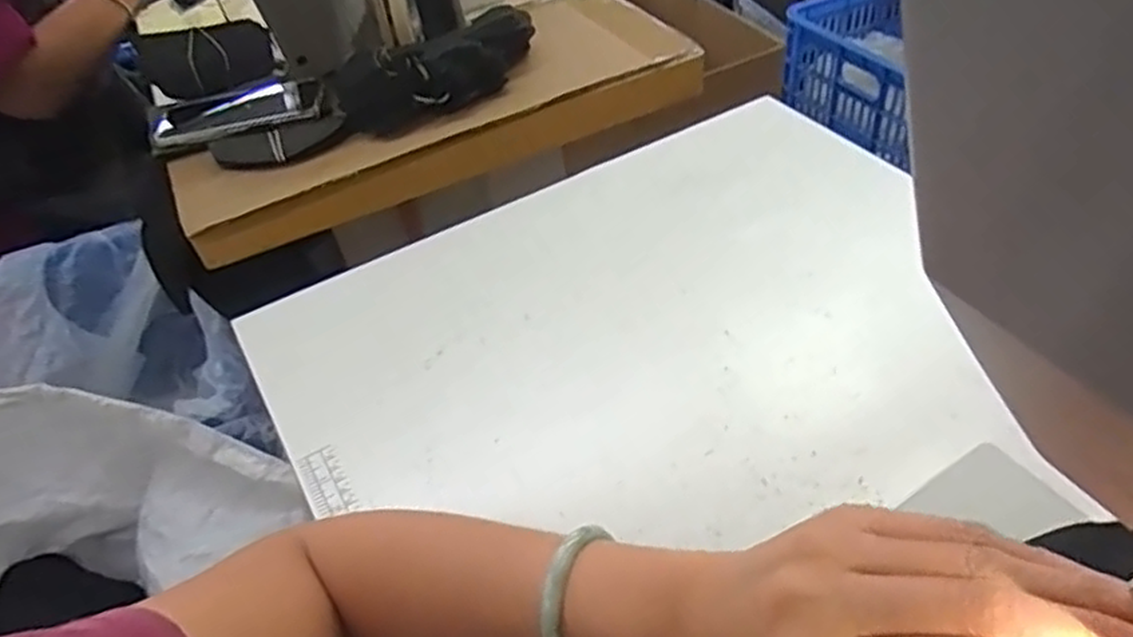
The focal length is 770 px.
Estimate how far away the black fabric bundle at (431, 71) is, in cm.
77.5
